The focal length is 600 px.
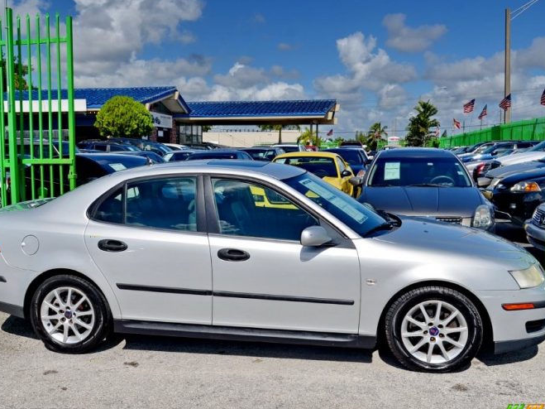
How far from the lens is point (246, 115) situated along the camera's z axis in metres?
40.1

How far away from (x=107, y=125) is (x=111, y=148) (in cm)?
833

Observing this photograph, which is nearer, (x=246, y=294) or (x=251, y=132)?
(x=246, y=294)

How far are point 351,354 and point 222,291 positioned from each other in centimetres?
117

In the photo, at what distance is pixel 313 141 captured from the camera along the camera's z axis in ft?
162

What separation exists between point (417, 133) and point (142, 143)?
168ft

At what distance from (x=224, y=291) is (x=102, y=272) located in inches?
38.5

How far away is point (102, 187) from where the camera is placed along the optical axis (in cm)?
482

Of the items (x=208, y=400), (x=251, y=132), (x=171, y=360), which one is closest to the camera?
(x=208, y=400)

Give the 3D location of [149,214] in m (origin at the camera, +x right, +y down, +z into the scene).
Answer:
(-0.97, 0.08, 4.70)

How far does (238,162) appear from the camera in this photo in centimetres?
515

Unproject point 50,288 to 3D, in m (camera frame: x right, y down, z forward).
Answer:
(-1.78, 0.67, 4.76)

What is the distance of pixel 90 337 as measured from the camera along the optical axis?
4741 mm

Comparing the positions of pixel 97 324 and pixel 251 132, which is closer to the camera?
pixel 97 324

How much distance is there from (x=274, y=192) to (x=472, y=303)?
1.65m

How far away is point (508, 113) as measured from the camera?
40556mm

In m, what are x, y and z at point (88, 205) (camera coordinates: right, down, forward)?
(-1.48, 0.01, 4.77)

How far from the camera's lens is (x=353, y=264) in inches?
170

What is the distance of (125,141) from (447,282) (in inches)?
912

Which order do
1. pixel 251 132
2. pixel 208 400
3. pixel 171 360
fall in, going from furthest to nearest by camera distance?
pixel 251 132
pixel 171 360
pixel 208 400

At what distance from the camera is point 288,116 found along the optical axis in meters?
38.7

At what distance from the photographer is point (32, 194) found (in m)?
7.26
